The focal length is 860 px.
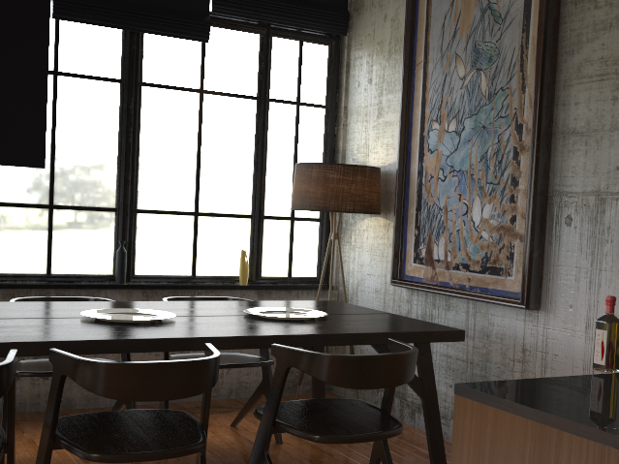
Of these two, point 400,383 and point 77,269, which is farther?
point 77,269

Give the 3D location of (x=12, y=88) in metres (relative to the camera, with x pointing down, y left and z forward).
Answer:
(-1.07, 2.22, 6.60)

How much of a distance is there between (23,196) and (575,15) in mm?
4249

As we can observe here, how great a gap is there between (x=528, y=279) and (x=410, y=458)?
1498 mm

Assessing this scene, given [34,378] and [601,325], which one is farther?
[34,378]

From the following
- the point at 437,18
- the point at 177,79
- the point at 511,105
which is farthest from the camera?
the point at 177,79

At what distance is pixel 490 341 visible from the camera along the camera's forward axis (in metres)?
5.95

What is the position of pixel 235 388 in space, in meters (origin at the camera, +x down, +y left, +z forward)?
(1.37, 0.64, 7.50)

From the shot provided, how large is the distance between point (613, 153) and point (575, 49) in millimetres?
755

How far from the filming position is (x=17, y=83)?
6616mm

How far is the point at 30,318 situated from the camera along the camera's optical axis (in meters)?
4.75

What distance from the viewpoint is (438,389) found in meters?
6.48

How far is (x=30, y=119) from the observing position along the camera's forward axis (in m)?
6.67

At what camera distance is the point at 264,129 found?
24.9 ft

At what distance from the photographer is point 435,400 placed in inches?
201

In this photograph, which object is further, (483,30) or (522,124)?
(483,30)

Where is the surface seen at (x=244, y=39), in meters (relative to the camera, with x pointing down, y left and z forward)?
(-1.66, 0.56, 7.52)

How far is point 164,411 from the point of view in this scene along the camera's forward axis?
4396mm

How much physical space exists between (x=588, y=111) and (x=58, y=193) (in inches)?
159

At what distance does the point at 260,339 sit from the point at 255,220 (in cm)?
321

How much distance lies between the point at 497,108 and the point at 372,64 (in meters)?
1.89

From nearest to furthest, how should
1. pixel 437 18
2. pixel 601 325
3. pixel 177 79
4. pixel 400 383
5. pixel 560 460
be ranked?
1. pixel 560 460
2. pixel 601 325
3. pixel 400 383
4. pixel 437 18
5. pixel 177 79

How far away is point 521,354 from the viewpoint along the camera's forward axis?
5663 mm
